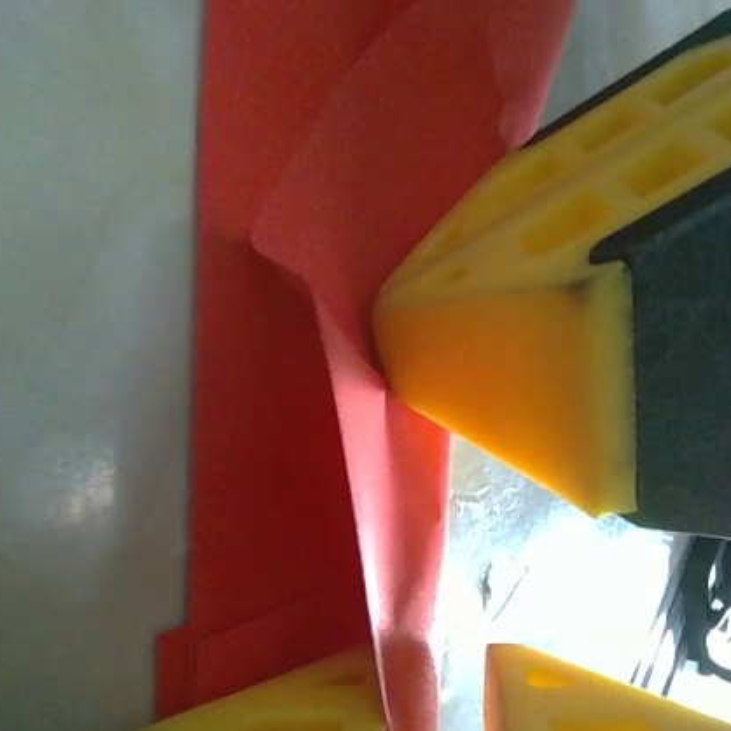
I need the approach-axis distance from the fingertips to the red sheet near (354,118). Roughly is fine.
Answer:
3 centimetres
